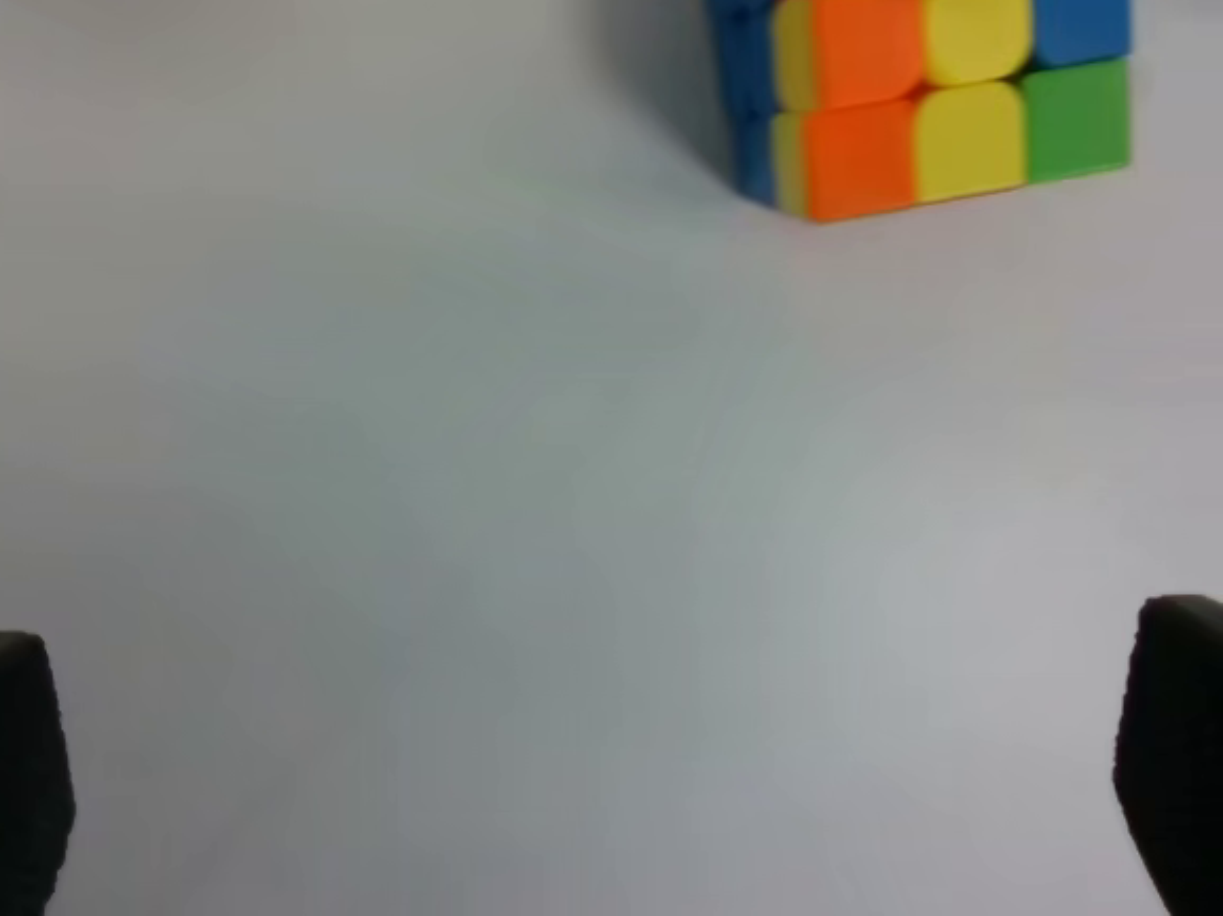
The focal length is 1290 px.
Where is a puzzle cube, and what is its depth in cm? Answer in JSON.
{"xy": [942, 43], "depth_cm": 21.6}
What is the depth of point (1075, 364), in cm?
29.7
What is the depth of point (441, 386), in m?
0.27
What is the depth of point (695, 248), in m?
0.28
